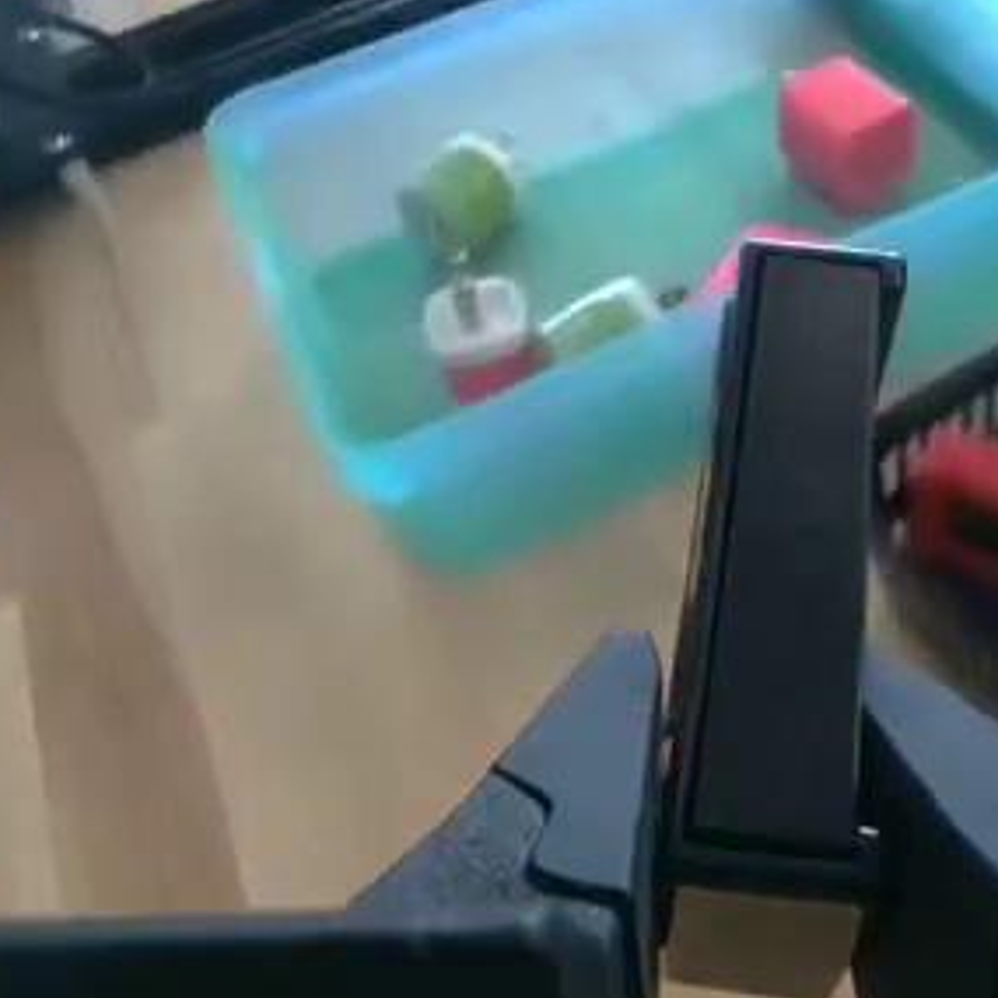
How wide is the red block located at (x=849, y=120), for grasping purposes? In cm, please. Maybe 5.4 centimetres.
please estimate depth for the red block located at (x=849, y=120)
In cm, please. I'd say 37.7 centimetres.
